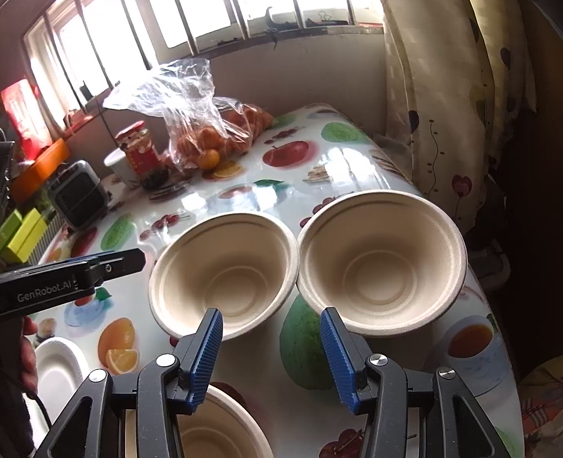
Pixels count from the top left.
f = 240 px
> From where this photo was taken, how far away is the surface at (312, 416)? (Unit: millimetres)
Approx. 132 mm.
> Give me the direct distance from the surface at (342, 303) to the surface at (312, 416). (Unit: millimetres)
Approx. 92 mm.
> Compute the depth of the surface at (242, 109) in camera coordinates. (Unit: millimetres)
Approx. 431 mm.
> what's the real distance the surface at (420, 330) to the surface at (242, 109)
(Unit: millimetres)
Approx. 456 mm.
